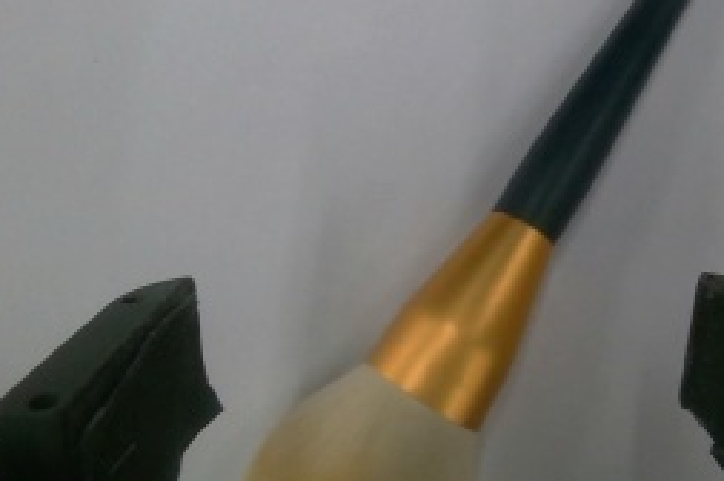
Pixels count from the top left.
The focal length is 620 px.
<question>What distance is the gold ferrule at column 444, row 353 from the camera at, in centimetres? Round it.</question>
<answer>Roughly 13 centimetres.</answer>
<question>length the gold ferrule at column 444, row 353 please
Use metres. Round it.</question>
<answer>Probably 0.04 metres.</answer>
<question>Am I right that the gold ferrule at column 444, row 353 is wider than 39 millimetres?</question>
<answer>no</answer>
